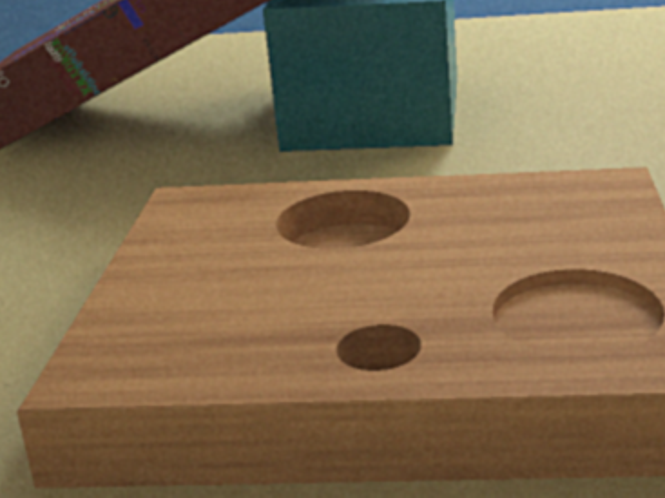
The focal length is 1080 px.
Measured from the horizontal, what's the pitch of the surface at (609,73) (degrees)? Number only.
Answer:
0
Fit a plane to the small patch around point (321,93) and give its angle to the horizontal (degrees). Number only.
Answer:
90
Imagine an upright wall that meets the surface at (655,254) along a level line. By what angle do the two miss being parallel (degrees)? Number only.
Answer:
90
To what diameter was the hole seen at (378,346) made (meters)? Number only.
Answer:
0.021
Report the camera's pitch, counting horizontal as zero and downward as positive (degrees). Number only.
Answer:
27
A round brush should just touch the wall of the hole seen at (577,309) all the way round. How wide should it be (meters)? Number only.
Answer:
0.043
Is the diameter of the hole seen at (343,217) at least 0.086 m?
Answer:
No
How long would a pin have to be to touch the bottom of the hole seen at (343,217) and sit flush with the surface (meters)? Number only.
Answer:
0.012
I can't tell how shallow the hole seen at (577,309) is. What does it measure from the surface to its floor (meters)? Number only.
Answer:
0.004
